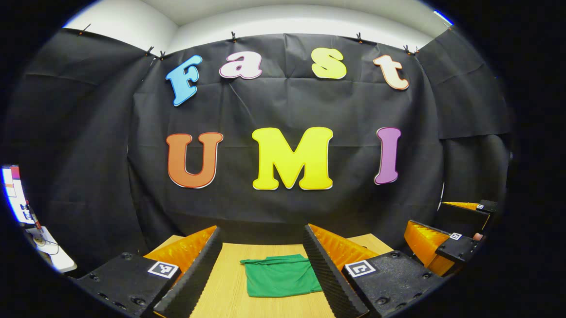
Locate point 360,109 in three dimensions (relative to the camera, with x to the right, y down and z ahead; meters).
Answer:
(0.370, -0.264, 0.643)

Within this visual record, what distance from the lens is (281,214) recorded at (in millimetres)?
635

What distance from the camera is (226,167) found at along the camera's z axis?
24.33 inches

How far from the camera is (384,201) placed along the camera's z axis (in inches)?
25.45

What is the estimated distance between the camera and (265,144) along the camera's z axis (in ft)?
2.041

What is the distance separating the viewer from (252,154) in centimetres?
62.6

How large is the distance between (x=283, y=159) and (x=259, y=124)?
7.70 inches

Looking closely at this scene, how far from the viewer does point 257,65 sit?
0.641 metres

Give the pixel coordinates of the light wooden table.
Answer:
(233, 304)

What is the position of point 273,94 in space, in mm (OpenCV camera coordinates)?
(-37, -325, 633)

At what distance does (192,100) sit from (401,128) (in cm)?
104.7

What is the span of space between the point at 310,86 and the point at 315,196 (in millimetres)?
560

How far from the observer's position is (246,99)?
62.7 cm

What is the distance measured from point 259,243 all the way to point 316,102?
0.781m

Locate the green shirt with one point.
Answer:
(279, 279)

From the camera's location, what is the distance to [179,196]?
59.5cm

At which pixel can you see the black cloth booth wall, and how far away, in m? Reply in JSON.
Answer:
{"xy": [281, 109], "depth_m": 0.633}
